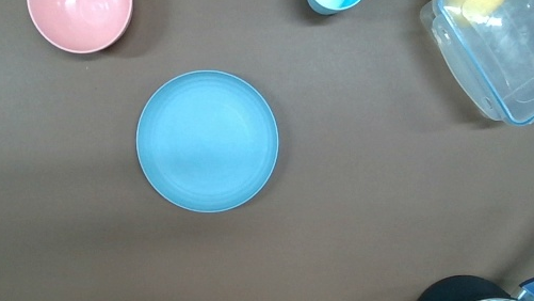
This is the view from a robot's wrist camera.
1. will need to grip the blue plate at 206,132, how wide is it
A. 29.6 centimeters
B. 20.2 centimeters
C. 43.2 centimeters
B
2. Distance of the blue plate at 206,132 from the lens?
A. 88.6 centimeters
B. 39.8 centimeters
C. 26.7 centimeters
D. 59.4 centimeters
D
